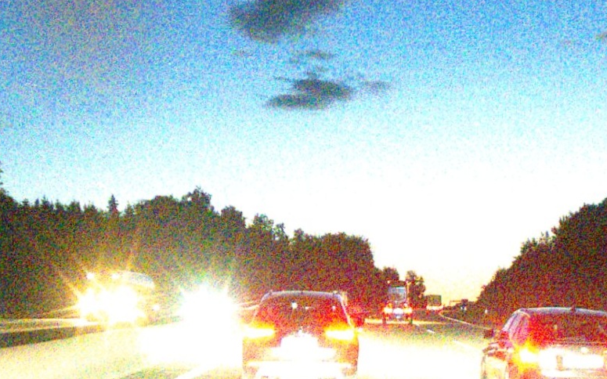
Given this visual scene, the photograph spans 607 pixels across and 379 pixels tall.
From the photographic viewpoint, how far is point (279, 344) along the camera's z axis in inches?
648

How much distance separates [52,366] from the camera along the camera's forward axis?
18.4m

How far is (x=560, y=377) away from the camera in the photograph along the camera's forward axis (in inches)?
584

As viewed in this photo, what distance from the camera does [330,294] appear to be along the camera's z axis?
17169 mm

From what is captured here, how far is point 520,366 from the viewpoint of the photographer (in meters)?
16.4
